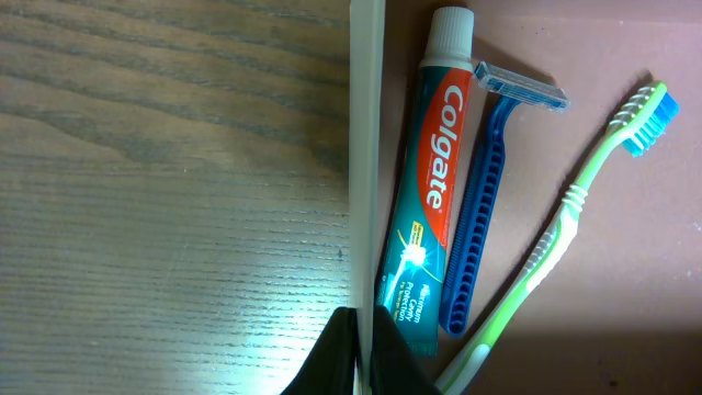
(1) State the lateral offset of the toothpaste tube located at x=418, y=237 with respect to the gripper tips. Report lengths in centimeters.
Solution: 3cm to the right.
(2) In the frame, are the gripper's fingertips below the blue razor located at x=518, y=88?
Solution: Yes.
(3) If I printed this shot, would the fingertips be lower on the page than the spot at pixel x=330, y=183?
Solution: Yes.
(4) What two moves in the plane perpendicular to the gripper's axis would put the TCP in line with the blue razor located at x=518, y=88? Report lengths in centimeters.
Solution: 7cm to the right, 5cm up.
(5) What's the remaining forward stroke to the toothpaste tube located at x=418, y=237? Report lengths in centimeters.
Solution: ~5cm.
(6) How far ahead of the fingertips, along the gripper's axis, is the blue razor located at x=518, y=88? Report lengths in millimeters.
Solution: ~85mm.
